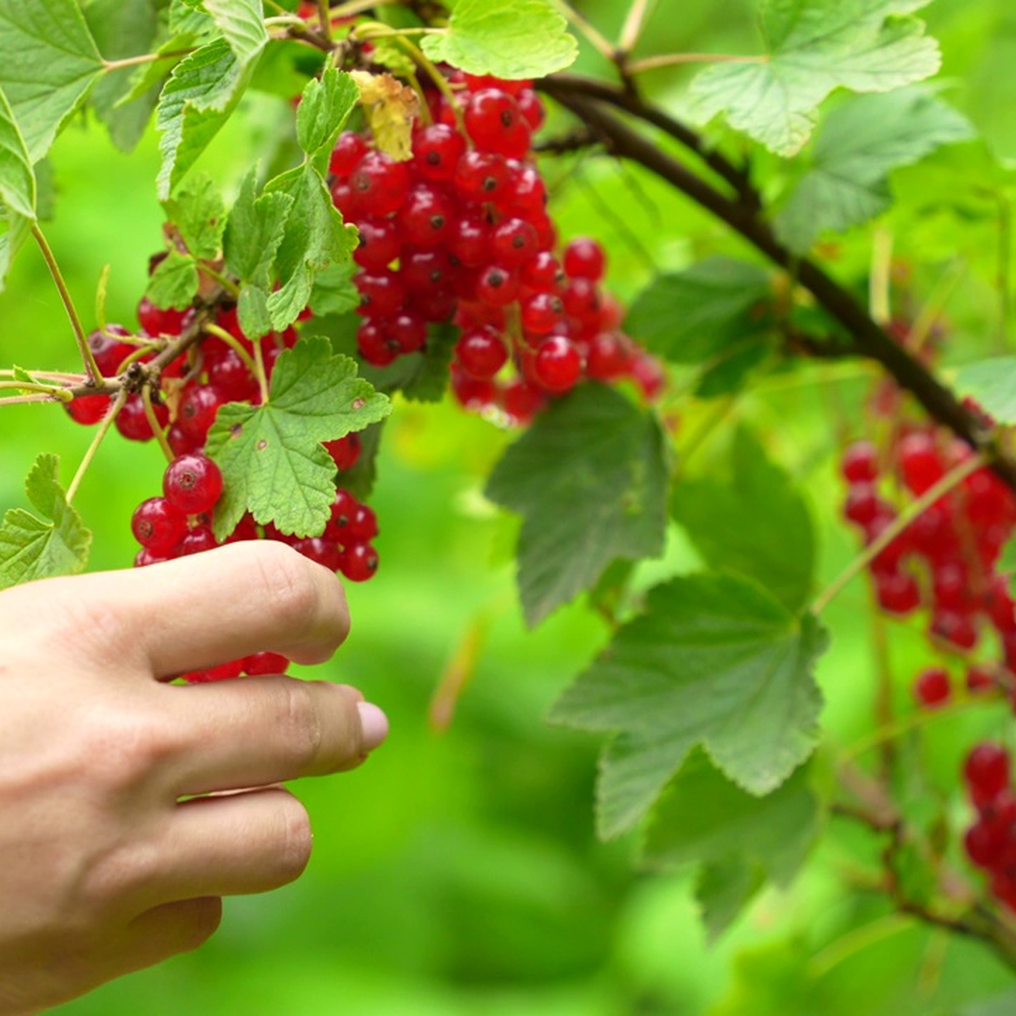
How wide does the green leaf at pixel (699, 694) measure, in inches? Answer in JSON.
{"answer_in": 2.3}

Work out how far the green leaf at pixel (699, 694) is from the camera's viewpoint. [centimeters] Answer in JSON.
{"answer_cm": 47.9}

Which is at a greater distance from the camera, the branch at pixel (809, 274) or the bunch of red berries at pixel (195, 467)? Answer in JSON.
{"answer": "branch"}

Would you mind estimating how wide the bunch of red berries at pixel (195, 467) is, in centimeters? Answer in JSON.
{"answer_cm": 4.5}

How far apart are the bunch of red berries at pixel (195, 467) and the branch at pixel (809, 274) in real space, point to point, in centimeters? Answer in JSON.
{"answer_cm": 19.3}

